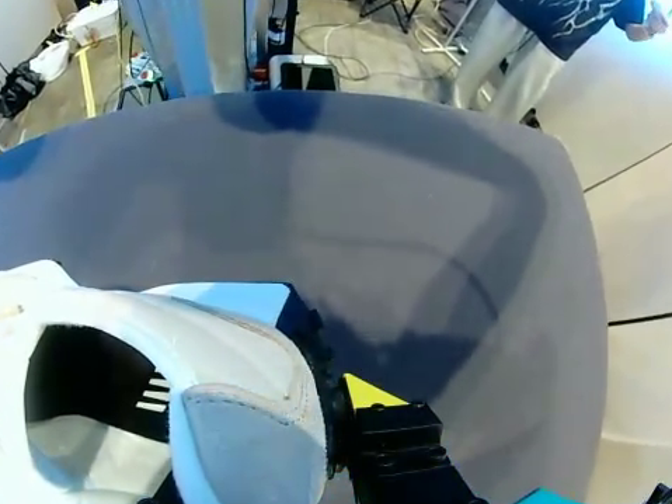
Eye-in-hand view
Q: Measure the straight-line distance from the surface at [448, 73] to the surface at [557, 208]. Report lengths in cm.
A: approx 163.3 centimeters
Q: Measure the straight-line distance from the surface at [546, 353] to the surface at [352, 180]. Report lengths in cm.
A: approx 37.7 centimeters
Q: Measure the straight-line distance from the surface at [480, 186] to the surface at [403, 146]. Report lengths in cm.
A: approx 12.6 centimeters
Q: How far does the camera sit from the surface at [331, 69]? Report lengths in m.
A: Depth: 0.907 meters.
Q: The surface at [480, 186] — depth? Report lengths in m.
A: Roughly 0.380 meters from the viewpoint.
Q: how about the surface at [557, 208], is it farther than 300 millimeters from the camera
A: yes
